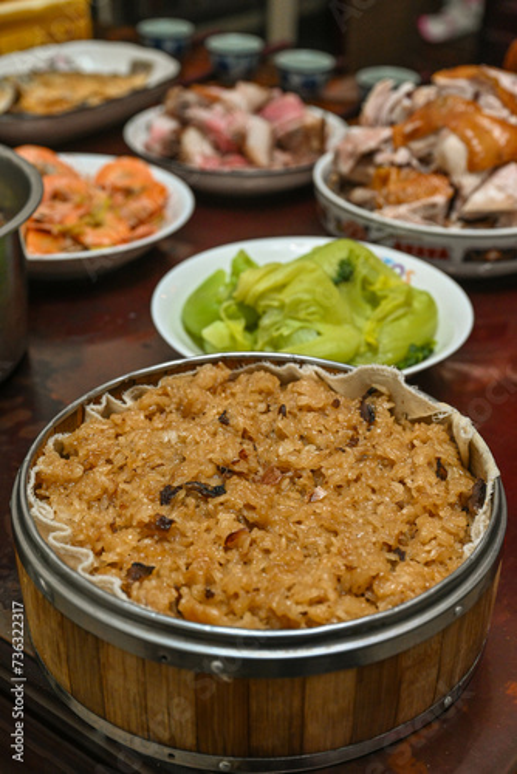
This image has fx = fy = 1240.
Query: Estimate the true distance between the white plate at (293, 250) and the plate of sliced meat at (234, 136). Answer in metres. No need to be exact.
Result: about 0.23 m
Query: What does the white paper liner at (288, 372) measure lengthwise, in metres? No need to be exact.
Result: about 0.28 m
Query: Actual length of the plate of sliced meat at (234, 136), please. Answer in metres. No need to be exact.
Result: about 0.21 m
Query: ok so the white plate at (293, 250) or the green vegetable dish at (314, 308), which is the big one
Result: the white plate
Query: Sanity check: how long is the small ceramic cup at (383, 75) really, in metres? No need to be exact.
Result: about 0.07 m
